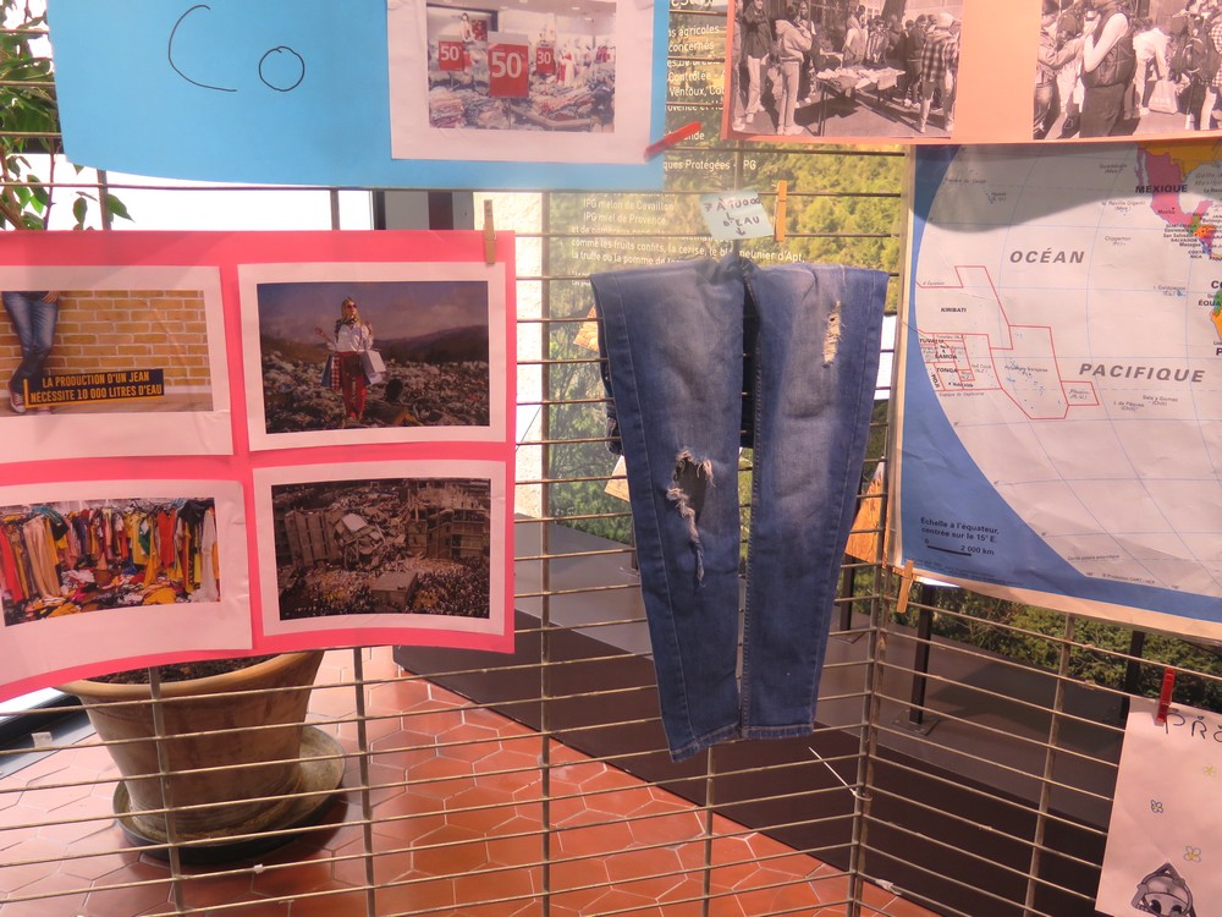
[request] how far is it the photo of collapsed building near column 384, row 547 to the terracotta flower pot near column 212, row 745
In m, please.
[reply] Approximately 0.78 m
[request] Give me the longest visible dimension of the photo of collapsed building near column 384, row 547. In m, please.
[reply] Approximately 0.23 m
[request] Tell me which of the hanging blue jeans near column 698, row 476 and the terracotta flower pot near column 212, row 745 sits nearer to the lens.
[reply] The hanging blue jeans
